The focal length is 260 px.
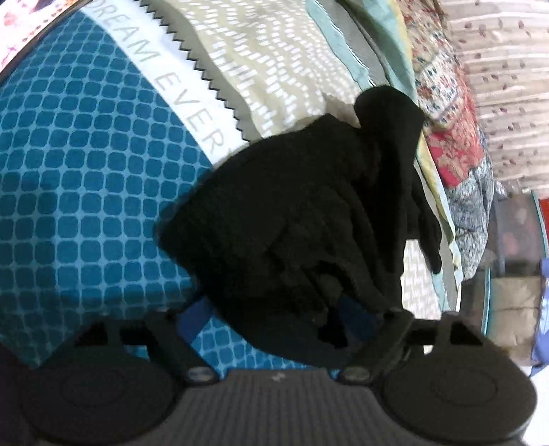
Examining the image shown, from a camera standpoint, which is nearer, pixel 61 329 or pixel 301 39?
pixel 61 329

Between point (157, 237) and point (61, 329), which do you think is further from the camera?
point (157, 237)

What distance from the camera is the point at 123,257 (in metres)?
0.11

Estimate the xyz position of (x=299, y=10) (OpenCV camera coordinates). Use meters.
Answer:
(0.031, -0.282, 0.265)

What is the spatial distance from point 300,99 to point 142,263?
191mm

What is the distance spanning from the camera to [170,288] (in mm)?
130

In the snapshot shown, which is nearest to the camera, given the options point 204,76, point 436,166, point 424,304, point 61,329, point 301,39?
point 61,329

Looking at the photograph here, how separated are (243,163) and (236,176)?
0.01m

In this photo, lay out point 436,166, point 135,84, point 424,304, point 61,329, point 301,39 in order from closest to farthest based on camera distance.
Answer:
point 61,329 → point 135,84 → point 301,39 → point 424,304 → point 436,166

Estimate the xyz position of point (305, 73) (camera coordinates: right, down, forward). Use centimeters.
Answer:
(3.2, -15.4, 23.9)

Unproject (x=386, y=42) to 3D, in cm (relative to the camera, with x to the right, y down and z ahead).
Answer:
(23.3, -38.7, 42.7)

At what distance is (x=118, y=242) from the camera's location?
112mm

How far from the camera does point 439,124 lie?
539 mm

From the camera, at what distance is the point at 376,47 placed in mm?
440

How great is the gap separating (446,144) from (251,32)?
63.0 centimetres

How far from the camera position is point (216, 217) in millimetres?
142

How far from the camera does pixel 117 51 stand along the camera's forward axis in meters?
0.11

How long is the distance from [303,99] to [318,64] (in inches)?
3.93

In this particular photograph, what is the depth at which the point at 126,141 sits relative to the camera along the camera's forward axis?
0.12 metres

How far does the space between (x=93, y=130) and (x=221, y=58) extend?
109 mm

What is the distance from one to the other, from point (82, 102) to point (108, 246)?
0.08 metres

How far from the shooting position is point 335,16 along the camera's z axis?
1.209 ft

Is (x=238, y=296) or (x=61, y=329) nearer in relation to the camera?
(x=61, y=329)
